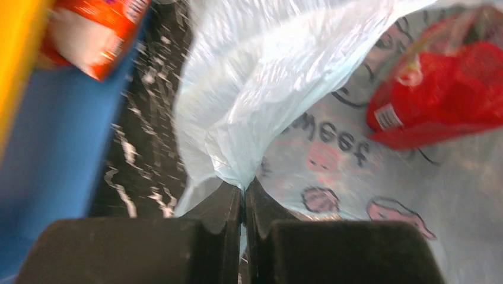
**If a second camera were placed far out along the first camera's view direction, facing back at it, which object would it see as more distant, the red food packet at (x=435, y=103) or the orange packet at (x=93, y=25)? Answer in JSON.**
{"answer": "the red food packet"}

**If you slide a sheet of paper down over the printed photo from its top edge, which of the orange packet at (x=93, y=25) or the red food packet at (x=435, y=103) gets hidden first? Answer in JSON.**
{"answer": "the orange packet"}

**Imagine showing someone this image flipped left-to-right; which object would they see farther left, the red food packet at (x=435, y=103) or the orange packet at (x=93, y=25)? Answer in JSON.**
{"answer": "the red food packet"}

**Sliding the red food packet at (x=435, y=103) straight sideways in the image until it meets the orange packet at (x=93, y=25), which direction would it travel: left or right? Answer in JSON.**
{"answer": "left"}

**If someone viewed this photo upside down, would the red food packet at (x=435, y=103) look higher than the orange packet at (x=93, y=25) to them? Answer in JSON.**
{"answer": "yes"}

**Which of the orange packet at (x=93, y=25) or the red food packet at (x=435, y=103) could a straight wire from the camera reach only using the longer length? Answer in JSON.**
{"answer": "the orange packet"}

